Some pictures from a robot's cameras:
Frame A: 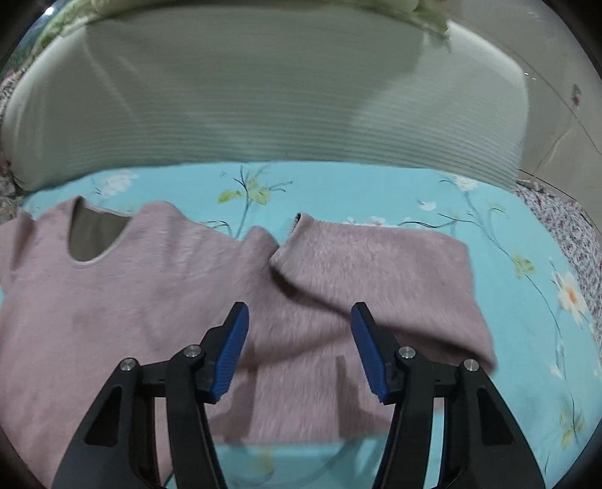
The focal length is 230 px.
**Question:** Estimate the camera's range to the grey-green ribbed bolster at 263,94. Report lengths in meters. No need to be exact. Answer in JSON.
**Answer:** {"value_m": 0.17}

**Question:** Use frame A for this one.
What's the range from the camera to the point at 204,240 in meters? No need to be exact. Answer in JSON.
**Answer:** {"value_m": 0.16}

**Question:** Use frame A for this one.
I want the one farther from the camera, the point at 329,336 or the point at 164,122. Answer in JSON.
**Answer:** {"value": "point at 164,122"}

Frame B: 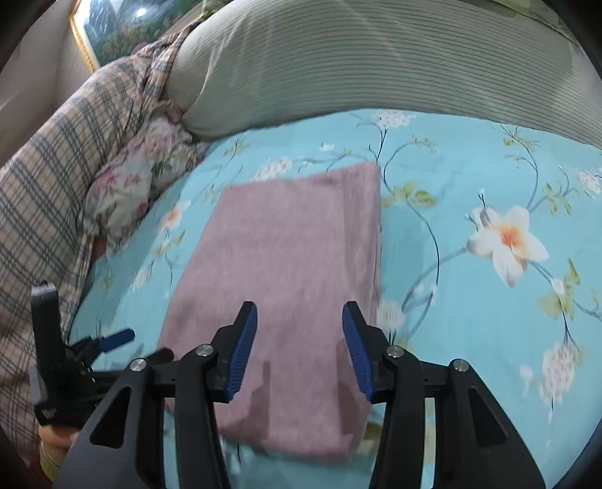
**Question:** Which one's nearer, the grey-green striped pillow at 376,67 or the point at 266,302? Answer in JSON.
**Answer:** {"value": "point at 266,302"}

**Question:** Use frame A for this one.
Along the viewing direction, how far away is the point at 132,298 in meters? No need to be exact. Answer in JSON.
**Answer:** {"value_m": 0.13}

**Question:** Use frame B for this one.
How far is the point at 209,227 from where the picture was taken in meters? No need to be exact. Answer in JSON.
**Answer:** {"value_m": 0.28}

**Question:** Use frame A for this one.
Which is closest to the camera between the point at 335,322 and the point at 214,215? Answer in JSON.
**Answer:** {"value": "point at 335,322"}

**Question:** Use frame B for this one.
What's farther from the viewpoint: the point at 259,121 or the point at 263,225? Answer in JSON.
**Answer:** {"value": "point at 259,121"}

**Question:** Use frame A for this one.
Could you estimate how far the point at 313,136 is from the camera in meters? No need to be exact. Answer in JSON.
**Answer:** {"value_m": 0.19}

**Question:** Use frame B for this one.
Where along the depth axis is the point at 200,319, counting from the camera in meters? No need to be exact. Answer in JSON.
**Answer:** {"value_m": 0.20}

